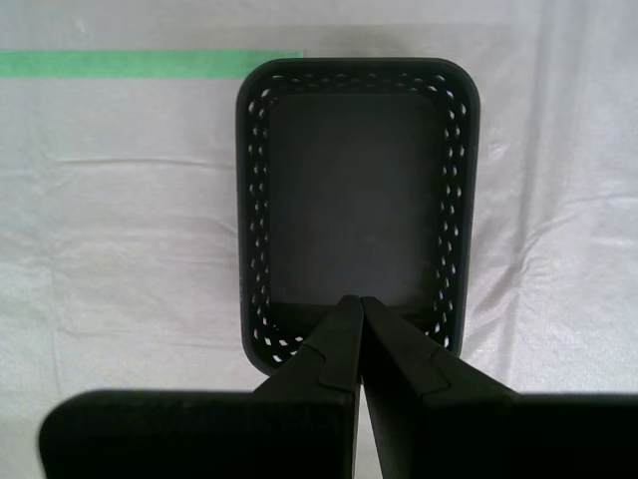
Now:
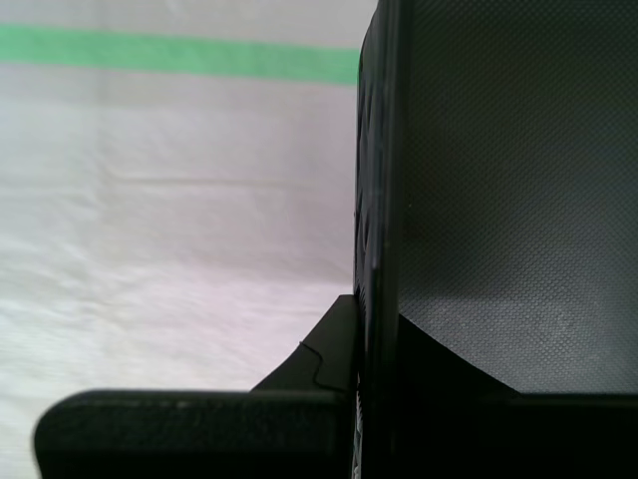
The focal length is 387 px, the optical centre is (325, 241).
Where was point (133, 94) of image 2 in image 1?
[59, 96]
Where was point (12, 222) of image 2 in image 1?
out of view
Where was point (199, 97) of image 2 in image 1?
[108, 96]
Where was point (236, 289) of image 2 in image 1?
[146, 245]
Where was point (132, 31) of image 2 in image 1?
[54, 48]
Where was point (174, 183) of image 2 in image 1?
[95, 163]
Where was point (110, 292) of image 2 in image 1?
[55, 249]
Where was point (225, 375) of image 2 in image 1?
[144, 313]
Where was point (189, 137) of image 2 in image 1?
[103, 127]
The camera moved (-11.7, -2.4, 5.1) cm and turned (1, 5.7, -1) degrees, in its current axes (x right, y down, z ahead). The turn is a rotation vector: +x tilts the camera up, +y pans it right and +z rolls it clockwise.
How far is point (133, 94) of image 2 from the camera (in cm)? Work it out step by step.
Match in image 1: (59, 96)
Lens distortion: small
Without the rotation = (59, 96) rotated by (-1, -5.7, 1) degrees = (3, 87)
Parallax in x = 3 - 133 = -130 px
Pixels from centre = 3 - 325 = -322 px
Depth = (focal length · move right - pixels from centre · move ahead) / parallax = (387 · (-11.7) - (-322) · 5.1) / (-130) = (-4527.9 - (-1642.2)) / (-130) = -2885.7 / (-130) = 22.2 cm
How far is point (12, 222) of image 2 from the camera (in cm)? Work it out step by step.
Match in image 1: out of view, so can't triangulate
Depth ≈ 22.6 cm
